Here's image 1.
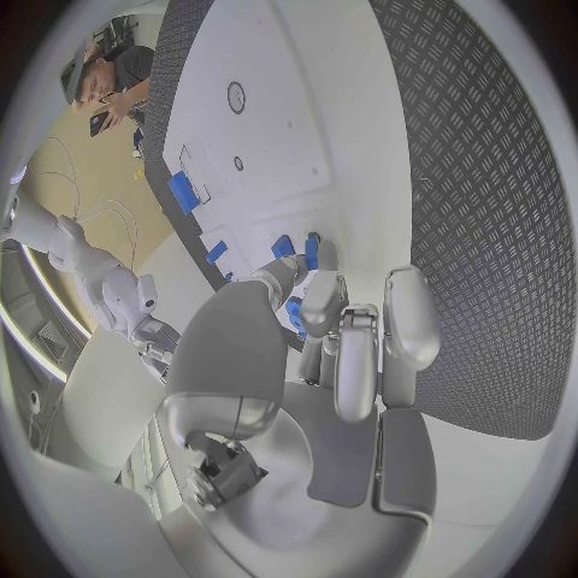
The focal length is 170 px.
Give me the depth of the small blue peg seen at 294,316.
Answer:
It's roughly 23.9 centimetres from the lens.
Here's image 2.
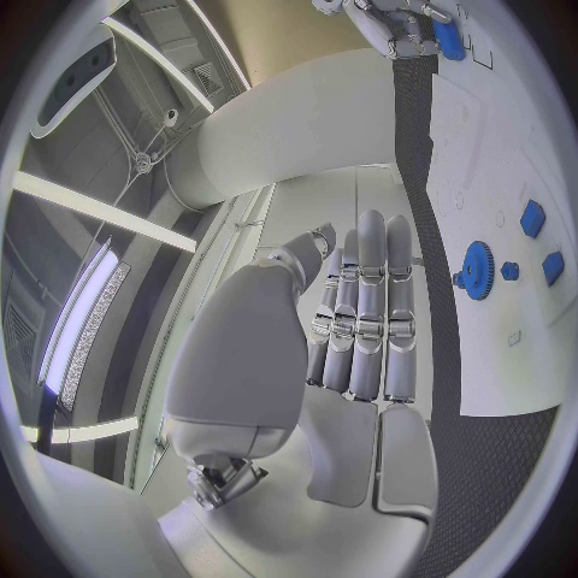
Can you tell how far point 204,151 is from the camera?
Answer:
113.4 centimetres or so.
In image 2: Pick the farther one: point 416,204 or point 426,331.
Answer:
I think point 426,331.
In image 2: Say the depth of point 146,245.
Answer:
It's about 125.9 centimetres away.
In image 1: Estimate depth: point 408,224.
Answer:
8.7 centimetres, roughly.
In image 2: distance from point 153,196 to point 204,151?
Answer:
The distance is about 87.2 centimetres.
